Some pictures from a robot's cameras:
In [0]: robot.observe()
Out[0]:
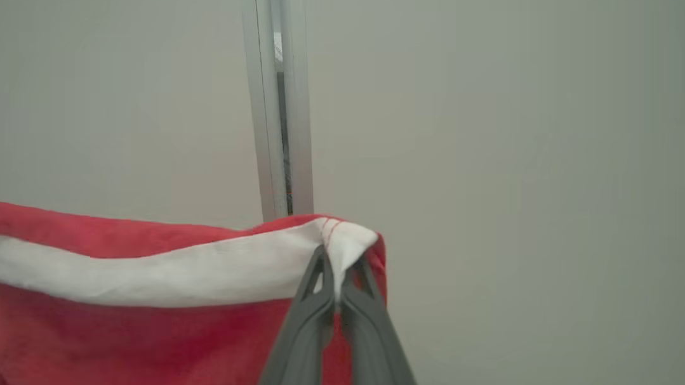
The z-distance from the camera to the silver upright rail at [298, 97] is 43.8 centimetres.
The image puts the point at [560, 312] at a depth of 47.6 centimetres.
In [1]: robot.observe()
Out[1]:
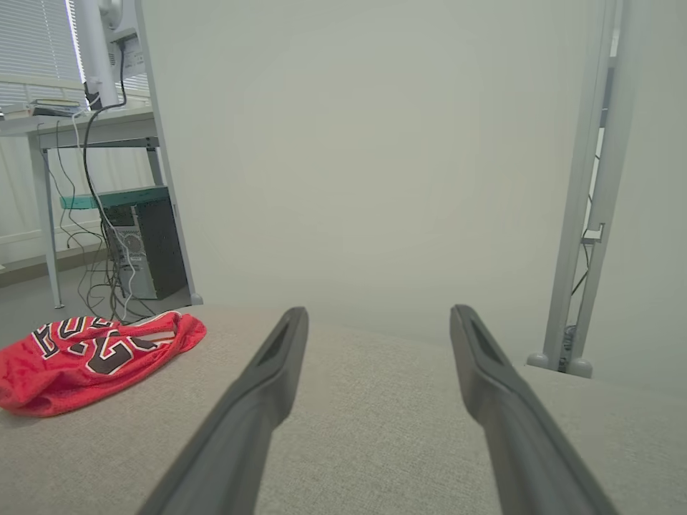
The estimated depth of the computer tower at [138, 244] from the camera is 143.0 centimetres.
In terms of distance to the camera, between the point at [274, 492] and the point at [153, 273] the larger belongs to the point at [153, 273].
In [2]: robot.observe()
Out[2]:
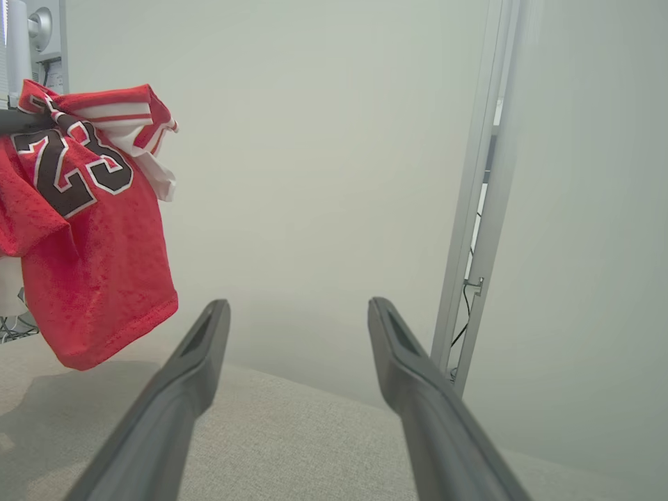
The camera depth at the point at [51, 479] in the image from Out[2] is 25.0 centimetres.
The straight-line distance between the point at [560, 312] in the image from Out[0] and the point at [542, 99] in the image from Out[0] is 31.8 centimetres.
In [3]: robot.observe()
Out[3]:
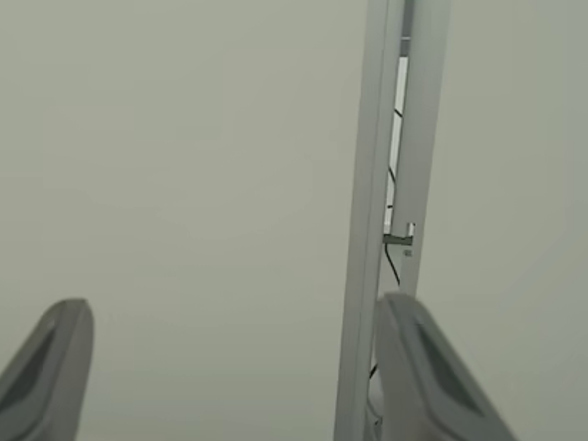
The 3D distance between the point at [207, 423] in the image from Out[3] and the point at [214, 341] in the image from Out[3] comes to 9.6 centimetres.
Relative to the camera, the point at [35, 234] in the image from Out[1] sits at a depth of 197.8 centimetres.
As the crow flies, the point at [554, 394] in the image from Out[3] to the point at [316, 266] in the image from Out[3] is 26.7 centimetres.
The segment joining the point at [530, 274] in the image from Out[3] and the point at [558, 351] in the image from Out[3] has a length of 8.2 centimetres.
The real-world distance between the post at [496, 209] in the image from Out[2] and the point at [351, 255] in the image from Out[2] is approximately 26.0 centimetres.
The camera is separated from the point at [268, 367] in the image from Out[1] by 8.3 centimetres.
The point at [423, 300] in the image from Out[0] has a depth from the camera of 47.9 centimetres.
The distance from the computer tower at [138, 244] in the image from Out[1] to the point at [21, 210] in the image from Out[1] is 102.4 centimetres.
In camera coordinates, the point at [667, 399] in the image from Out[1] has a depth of 33.3 centimetres.
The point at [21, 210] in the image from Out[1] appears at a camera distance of 191.8 centimetres.
